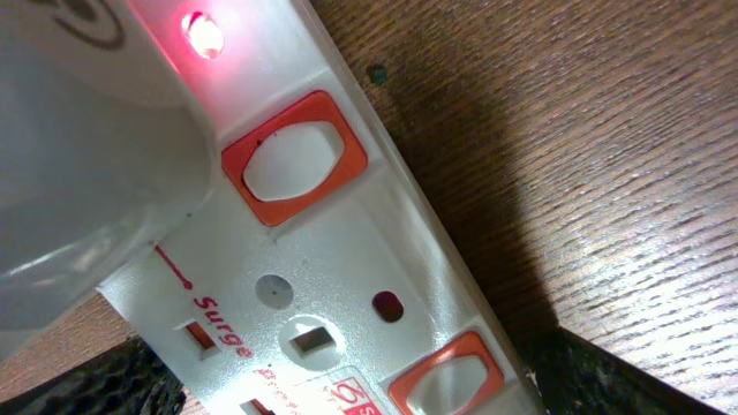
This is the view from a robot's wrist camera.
Say whether the arm needs to shift left or right to align with the white elongated power strip at x=303, y=301. left
For this image, determine the depth of the white elongated power strip at x=303, y=301. Answer in centimetres. 6.9
